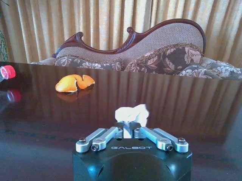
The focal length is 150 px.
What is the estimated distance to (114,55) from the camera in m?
1.652

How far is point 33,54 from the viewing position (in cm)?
232.3

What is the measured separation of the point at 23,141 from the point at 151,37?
157.8cm

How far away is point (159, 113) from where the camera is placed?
0.285 metres

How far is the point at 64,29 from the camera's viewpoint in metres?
2.164

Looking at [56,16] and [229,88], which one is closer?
[229,88]

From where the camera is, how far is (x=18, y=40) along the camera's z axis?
2.251 m

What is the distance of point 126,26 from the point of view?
6.656ft

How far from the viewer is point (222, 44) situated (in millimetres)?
2028

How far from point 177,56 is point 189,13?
101.0cm

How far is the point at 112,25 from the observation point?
81.32 inches

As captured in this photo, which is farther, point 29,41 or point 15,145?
point 29,41

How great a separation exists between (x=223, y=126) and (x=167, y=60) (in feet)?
3.876

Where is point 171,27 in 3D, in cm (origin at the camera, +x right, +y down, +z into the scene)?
(53.2, -65.7, 150.4)

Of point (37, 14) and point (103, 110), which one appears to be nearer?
point (103, 110)

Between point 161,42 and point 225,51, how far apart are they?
1.129 metres

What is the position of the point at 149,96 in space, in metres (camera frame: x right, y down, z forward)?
(0.070, 0.014, 0.345)

